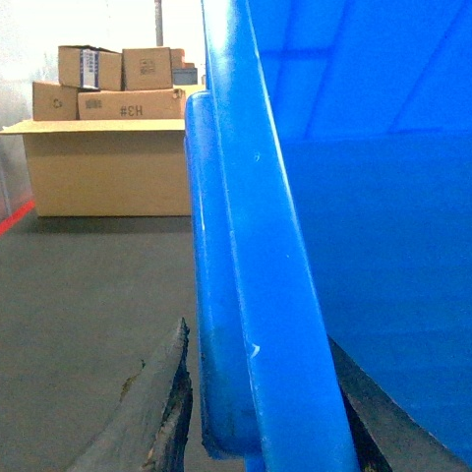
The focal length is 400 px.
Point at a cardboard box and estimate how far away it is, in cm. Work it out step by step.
Position in the image: (90, 68)
Opposite edges: (58, 66), (121, 69)
Apparent span = √((121 - 58)² + (69 - 66)²) = 63 px
True span ≈ 15.2 cm
Distance from the camera = focal length · true span / apparent span = 400 · 15.2 / 63 = 96.5 cm
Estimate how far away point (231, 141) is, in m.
0.09
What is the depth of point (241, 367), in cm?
7.5
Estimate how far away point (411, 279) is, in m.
0.25
